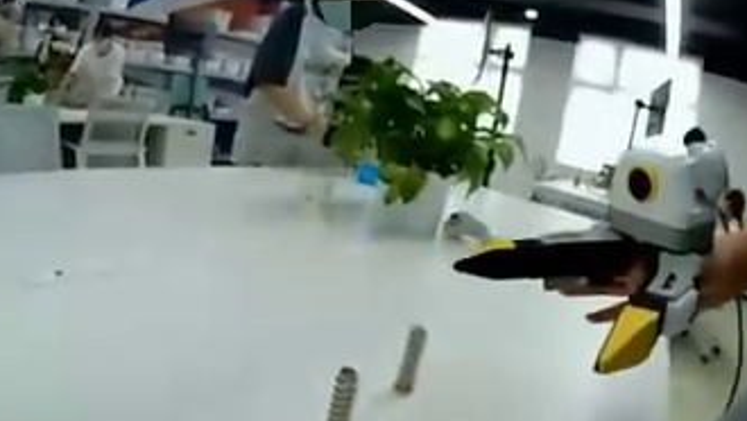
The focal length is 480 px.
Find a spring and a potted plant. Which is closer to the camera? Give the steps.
Spring: pixel (345, 390), depth ≈ 28.0 cm
Potted plant: pixel (435, 136), depth ≈ 85.0 cm
Comparison: 28.0 < 85.0
Closer: spring
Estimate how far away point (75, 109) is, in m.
2.518
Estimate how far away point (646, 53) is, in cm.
419.8
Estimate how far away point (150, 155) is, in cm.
294.5
